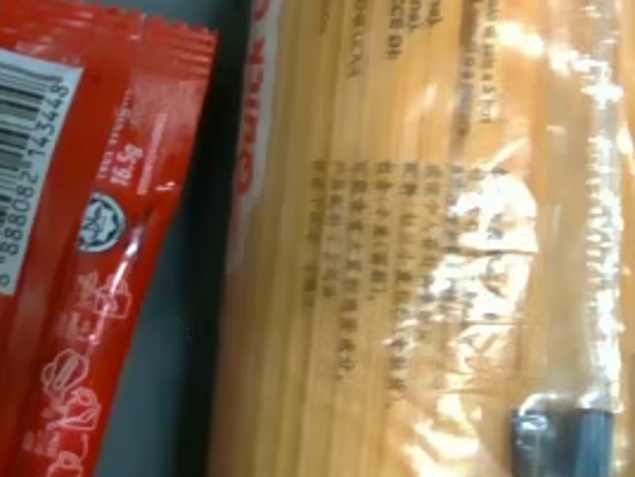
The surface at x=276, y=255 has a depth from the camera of 8.4 centimetres.
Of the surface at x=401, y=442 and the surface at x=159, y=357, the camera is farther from the surface at x=159, y=357.
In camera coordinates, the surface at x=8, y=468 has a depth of 9.5 centimetres.
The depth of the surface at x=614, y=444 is 8.2 centimetres.
